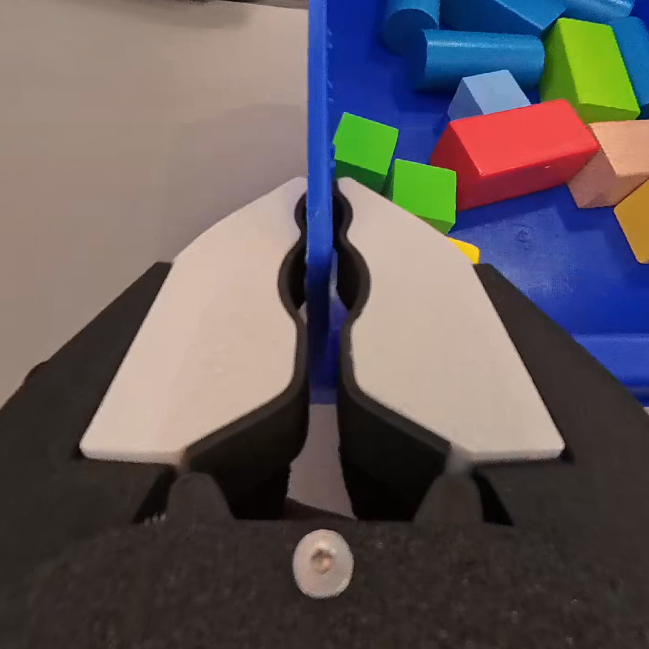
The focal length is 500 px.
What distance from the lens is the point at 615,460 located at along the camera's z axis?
67 millimetres

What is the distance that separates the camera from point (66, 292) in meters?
0.29

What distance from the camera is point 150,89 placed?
0.36 meters

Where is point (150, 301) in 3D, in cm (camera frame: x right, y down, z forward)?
(-3.0, -0.6, 8.7)

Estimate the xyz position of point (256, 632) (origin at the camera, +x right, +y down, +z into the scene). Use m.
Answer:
(-0.006, 0.026, 0.052)

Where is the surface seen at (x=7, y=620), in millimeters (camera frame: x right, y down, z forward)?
(-29, 25, 53)

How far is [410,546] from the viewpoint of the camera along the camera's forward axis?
5.6cm

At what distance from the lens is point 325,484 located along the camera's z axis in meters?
0.26

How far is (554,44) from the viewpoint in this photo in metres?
0.23

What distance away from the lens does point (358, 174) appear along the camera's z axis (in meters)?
0.19

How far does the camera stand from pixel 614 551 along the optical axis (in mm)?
60

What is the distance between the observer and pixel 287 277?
94 mm
